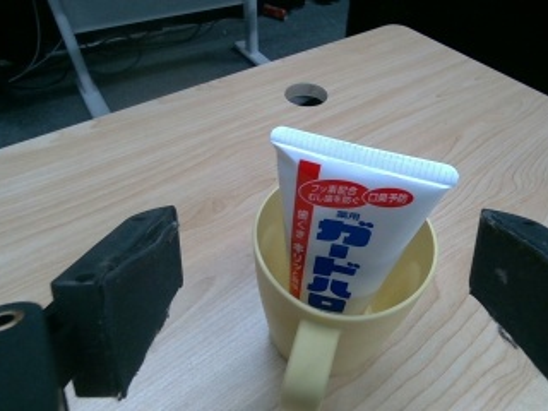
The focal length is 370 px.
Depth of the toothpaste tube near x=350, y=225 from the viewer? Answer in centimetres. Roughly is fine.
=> Roughly 14 centimetres
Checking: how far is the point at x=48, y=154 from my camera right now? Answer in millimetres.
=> Roughly 353 millimetres
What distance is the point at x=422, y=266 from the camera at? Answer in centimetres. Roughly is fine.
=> Roughly 18 centimetres
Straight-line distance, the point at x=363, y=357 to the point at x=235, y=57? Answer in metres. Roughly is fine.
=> Roughly 1.73 metres
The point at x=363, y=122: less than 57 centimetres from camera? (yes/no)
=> Yes
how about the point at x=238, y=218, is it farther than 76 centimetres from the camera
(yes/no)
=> No
